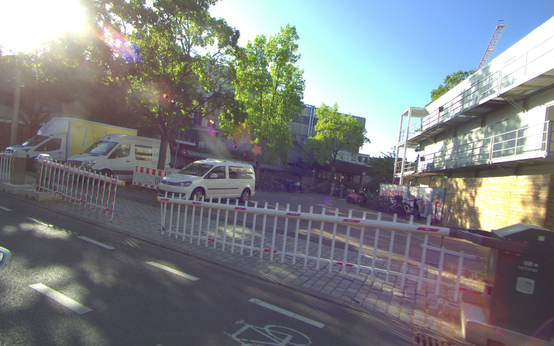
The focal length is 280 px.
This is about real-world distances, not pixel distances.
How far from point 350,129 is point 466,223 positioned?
2234 cm

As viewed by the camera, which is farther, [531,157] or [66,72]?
[66,72]

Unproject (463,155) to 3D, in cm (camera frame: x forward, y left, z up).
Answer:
(1670, -1085, 141)

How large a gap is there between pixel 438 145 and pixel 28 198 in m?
22.6

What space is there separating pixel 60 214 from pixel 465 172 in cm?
1721

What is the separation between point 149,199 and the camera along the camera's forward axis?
11191 millimetres

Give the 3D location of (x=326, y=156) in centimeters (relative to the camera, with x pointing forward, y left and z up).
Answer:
(3346, -567, 269)

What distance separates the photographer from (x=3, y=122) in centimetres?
2453

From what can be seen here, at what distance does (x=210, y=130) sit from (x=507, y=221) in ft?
157

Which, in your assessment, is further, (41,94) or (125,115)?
(125,115)

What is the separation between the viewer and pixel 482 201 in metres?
12.3

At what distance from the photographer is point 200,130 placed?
51.7m

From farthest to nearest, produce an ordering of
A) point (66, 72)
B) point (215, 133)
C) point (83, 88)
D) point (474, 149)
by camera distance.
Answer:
point (215, 133)
point (83, 88)
point (474, 149)
point (66, 72)

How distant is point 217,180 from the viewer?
11.9 m

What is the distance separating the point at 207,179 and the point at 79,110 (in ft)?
49.3

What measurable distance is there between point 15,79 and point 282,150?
20.2 meters

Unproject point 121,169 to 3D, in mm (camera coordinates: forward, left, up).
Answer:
(14378, 7935, 534)

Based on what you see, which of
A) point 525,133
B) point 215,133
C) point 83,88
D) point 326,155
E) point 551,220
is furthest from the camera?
point 215,133

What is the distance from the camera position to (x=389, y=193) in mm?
21307

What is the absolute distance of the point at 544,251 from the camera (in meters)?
3.21

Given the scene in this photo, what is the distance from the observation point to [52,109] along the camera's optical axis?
22009mm

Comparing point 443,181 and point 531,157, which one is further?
point 443,181

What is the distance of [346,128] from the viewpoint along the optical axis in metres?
34.8
